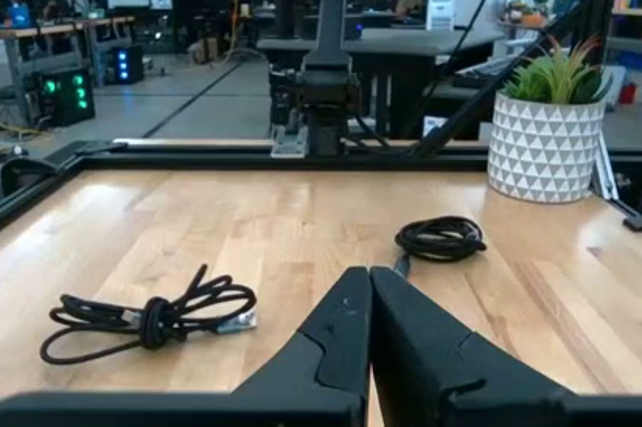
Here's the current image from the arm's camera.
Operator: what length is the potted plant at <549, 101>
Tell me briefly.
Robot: I'd say 19.4 centimeters.
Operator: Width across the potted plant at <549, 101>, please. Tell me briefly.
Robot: About 12.9 centimeters across.
